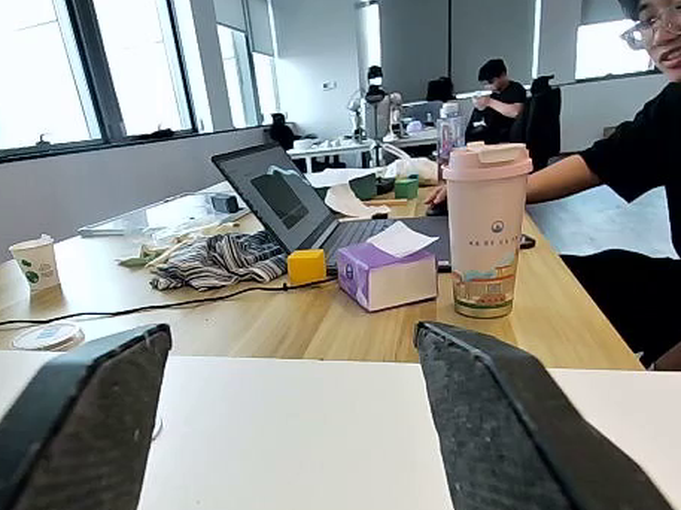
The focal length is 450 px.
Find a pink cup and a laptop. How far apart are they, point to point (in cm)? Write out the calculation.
Pink cup: pixel (486, 178), depth ≈ 47.2 cm
Laptop: pixel (264, 175), depth ≈ 91.6 cm
Difference across the image ≈ 29.0 cm
Depth difference = 91.6 - 47.2 = 44.4 cm
Straight-line distance = sqrt(difference across the image^2 + depth difference^2) = sqrt(29.0^2 + 44.4^2) = 53.0 cm
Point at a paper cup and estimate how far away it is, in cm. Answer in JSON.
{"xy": [35, 260], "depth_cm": 87.3}
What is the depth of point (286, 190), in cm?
97.3
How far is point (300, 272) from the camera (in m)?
0.71
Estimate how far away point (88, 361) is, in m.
0.07
